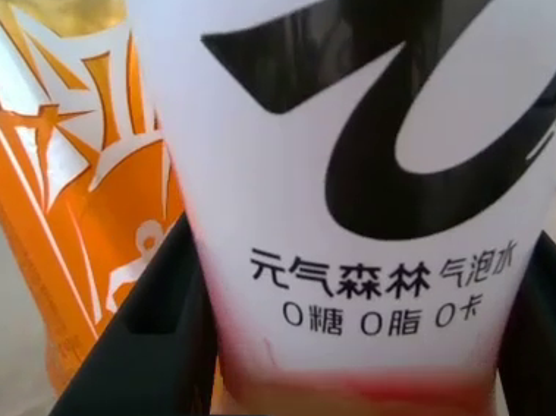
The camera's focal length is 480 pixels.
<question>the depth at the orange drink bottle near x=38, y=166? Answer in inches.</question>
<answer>4.5 in.</answer>
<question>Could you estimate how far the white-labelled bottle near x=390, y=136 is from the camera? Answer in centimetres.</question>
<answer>5.1 cm.</answer>
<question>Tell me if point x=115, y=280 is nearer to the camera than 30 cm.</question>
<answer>Yes.</answer>
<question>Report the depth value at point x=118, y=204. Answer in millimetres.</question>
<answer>121 mm.</answer>
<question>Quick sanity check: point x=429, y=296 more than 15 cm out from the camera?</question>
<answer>No.</answer>
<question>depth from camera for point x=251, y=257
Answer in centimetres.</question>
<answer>6.6 cm.</answer>
